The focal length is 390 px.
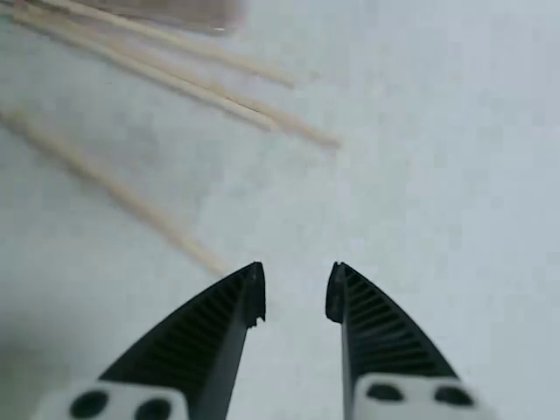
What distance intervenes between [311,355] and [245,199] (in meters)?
0.10

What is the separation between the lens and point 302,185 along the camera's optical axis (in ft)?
0.79

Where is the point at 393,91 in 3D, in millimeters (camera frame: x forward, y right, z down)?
(270, 71, -81)

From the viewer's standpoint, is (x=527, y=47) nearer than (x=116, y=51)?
No

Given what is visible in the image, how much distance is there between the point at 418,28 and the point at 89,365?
0.29m

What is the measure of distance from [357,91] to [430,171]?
7.4 centimetres

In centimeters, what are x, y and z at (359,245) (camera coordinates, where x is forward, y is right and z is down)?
(24.6, 4.4, 2.2)

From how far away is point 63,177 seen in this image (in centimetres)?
19.8

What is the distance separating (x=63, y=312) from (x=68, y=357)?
2.1 cm

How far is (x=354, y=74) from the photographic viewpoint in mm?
263

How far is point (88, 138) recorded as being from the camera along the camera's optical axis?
8.06 inches

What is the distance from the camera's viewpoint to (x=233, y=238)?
22.2 cm

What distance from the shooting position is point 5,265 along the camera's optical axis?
0.18m

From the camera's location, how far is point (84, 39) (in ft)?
0.69

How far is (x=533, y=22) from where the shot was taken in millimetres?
322

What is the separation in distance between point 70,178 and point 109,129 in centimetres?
3.3

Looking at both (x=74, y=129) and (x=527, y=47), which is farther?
(x=527, y=47)

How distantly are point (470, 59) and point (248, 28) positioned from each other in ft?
0.55

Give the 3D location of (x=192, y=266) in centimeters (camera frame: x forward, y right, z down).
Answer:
(21.2, -5.2, 3.0)

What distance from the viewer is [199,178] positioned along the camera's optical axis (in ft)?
0.72

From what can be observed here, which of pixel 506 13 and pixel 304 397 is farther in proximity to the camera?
pixel 506 13
